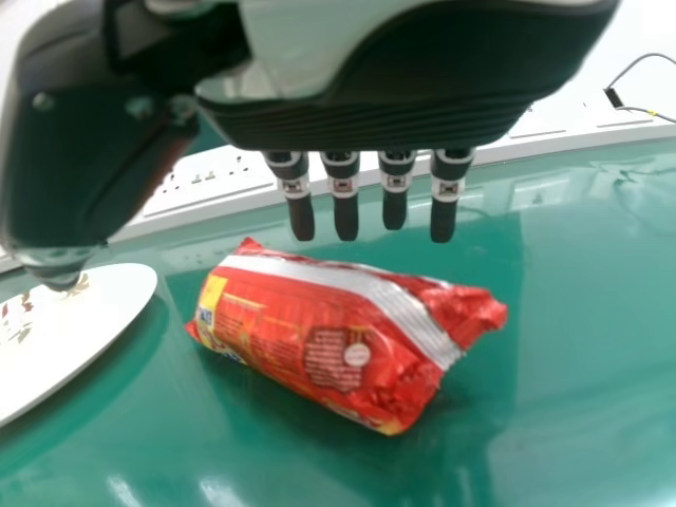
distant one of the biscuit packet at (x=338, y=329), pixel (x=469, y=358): pixel (x=469, y=358)
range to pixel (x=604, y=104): 48.5 cm
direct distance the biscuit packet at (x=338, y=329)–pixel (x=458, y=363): 6.8 cm
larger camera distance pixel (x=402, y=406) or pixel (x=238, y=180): pixel (x=238, y=180)
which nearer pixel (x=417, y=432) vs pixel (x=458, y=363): pixel (x=417, y=432)
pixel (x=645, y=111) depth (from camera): 46.0 cm
